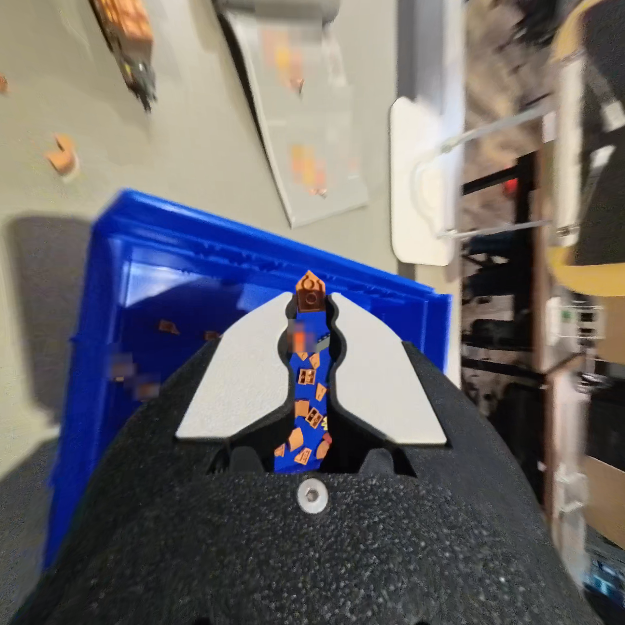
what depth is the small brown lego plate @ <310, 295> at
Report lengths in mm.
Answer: 139 millimeters
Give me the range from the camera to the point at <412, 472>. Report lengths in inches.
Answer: 2.3 inches
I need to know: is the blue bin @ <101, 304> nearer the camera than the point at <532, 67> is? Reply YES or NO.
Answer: YES
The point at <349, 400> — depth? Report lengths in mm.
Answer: 73 millimeters
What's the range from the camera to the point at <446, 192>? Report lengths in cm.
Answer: 44.8 centimeters
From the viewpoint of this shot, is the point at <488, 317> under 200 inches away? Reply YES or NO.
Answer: YES
